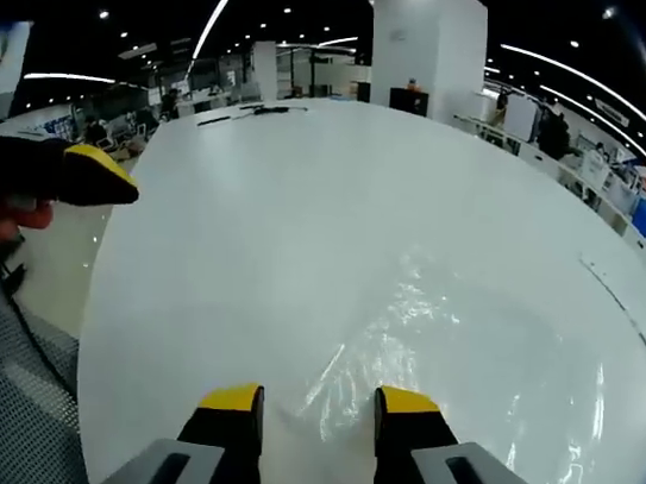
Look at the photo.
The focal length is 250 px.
Q1. So how far away from us is the spot at pixel (305,470) in this picture?
A1. About 3.3 inches

Q2. So how far away from us is the spot at pixel (425,211) in this picture?
A2. About 11.5 inches

Q3. So how far away from us is the spot at pixel (414,309) in this picture?
A3. About 6.7 inches

